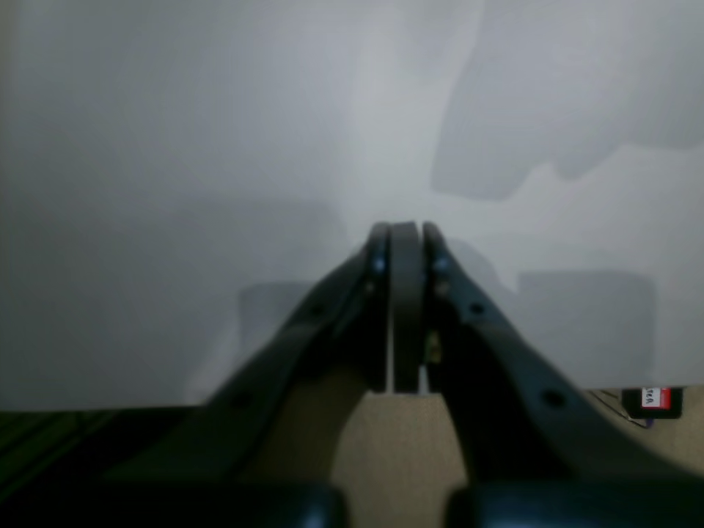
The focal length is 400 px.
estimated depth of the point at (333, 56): 13.4cm.
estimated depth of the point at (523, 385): 6.1cm.
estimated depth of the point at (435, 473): 99.2cm.
